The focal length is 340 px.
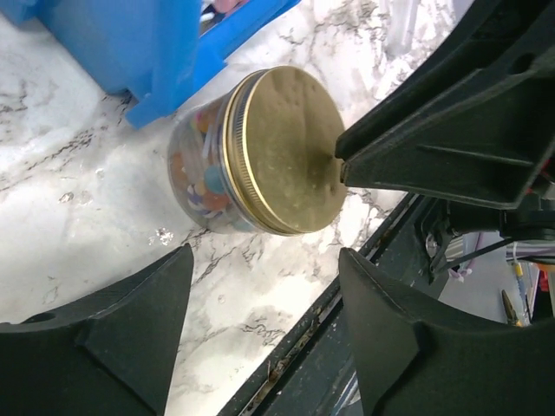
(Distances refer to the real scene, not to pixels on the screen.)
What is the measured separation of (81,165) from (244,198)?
0.08 meters

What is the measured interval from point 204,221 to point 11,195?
87mm

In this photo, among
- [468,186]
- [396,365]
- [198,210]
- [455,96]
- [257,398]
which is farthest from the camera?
[257,398]

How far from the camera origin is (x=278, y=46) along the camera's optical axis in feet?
0.84

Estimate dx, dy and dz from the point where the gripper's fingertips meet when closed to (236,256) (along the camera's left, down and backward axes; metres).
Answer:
(0.021, 0.010, -0.069)

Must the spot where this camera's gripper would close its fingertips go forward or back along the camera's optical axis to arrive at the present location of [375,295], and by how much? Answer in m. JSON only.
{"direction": "back", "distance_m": 0.056}

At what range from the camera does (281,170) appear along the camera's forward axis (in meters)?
0.15

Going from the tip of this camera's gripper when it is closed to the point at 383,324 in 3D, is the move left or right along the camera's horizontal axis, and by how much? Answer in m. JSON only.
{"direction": "right", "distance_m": 0.033}

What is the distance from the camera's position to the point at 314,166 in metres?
0.17

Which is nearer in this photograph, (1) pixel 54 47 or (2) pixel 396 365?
(2) pixel 396 365

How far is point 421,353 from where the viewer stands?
63 mm

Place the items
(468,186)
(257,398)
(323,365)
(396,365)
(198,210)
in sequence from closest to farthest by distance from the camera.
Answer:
(396,365)
(468,186)
(198,210)
(257,398)
(323,365)

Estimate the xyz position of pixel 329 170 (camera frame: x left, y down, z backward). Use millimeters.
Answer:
(-26, -22, -182)

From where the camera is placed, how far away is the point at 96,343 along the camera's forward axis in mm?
70

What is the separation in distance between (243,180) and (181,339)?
0.10 meters

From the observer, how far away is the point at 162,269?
0.366 feet

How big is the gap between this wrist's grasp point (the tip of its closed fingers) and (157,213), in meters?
0.07

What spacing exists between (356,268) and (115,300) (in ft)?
0.24

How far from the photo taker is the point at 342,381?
292mm

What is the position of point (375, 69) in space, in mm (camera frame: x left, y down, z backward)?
(-102, -153, -362)

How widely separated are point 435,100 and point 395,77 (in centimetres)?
28.3

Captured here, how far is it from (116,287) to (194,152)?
0.277 feet

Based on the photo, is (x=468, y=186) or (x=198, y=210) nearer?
(x=468, y=186)

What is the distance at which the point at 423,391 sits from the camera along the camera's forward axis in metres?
0.07

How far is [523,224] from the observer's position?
0.38m

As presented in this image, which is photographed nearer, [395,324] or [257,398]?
[395,324]

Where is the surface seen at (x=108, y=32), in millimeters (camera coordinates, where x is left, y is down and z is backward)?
(65, -68, -127)
